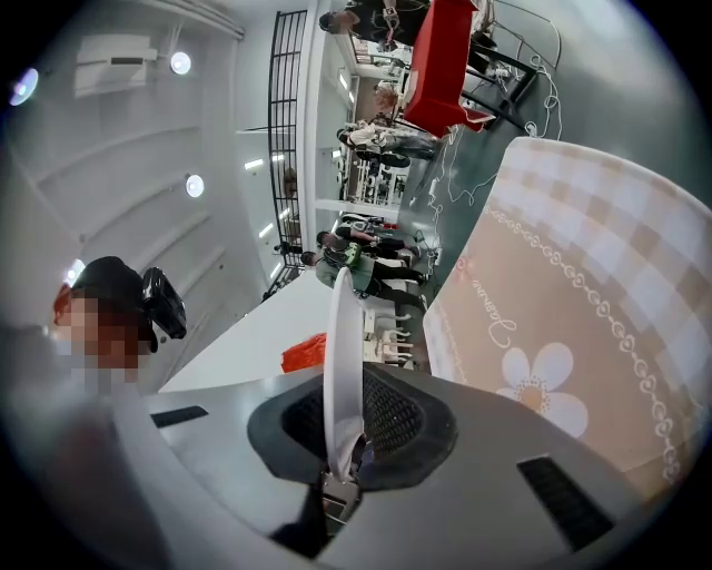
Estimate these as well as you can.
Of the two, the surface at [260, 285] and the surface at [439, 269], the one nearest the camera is the surface at [439, 269].
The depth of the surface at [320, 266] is 197 cm.
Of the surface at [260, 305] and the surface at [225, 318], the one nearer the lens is the surface at [260, 305].
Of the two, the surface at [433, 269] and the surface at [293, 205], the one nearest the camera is the surface at [433, 269].
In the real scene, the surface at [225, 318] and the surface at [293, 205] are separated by 529 cm, point to point.
